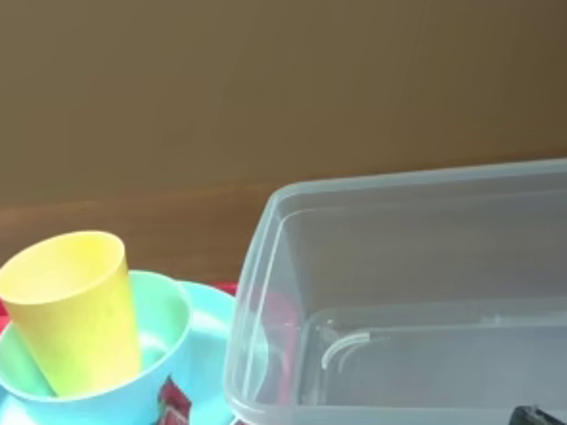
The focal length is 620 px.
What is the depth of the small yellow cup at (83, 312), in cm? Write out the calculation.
True span ≈ 6.5 cm
Edge pixels: (13, 325), (133, 303)
Span in pixels = √((133 − 13)² + (325 − 303)²) = 122 px
Depth = focal length × true span / span in pixels = 620 × 6.5 / 122 = 33.0 cm
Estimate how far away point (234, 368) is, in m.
0.235
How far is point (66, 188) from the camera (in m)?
0.678
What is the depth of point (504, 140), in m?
0.578
